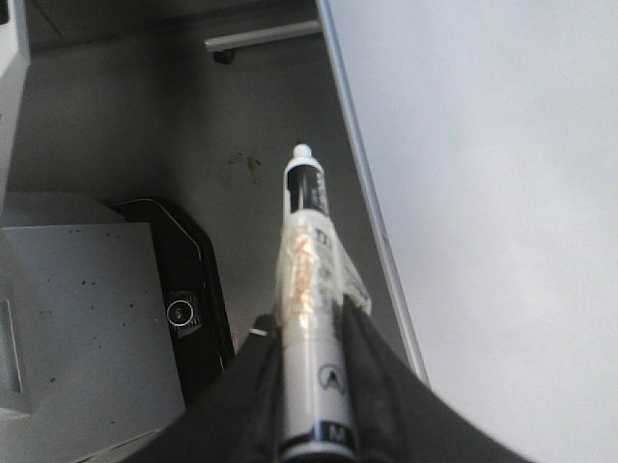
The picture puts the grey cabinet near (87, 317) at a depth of 663 millimetres.
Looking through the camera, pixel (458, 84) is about 374 millimetres away.
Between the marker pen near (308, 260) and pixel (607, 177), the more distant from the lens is pixel (607, 177).
